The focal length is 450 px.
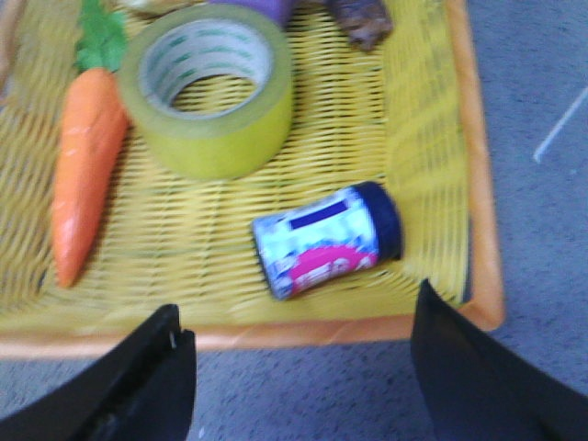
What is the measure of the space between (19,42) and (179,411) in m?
0.296

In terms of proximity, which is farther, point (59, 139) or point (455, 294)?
point (59, 139)

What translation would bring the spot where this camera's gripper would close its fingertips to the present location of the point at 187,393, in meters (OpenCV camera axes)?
(-0.028, 0.013, -0.005)

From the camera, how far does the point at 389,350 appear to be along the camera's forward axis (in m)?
0.267

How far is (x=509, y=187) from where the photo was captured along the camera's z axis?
0.313 metres

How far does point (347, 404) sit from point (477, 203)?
5.18 inches

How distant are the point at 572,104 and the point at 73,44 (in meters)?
0.373

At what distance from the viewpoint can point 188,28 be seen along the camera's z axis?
30.8 cm

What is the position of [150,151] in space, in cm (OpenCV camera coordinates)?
(-9.8, -4.1, 31.5)

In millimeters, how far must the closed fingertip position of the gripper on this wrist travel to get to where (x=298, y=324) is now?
97

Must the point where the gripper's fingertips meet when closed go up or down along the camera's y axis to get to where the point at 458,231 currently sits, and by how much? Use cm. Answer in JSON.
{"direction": "up", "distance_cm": 2.0}

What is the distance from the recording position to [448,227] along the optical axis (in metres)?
0.247

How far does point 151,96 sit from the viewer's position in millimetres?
279

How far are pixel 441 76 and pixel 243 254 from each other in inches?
6.49

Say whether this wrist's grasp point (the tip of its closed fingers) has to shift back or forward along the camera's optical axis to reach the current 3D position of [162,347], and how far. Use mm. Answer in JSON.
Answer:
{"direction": "back", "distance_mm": 22}

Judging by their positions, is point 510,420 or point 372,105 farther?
point 372,105

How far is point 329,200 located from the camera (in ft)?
0.824

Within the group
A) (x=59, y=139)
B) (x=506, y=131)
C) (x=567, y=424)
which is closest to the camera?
(x=567, y=424)

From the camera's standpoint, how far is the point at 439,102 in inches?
10.95

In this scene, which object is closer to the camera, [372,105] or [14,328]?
[14,328]

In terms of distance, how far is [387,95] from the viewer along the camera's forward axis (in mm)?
333

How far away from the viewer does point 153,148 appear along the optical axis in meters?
0.292

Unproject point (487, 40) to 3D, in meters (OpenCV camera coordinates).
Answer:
(0.160, -0.138, 0.372)

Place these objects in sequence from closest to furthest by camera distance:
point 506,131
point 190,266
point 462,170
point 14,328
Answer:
1. point 14,328
2. point 462,170
3. point 190,266
4. point 506,131

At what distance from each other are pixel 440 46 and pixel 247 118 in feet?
0.425

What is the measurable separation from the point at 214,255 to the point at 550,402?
0.234m

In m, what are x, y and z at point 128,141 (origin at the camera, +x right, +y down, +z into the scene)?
(-0.117, -0.049, 0.326)
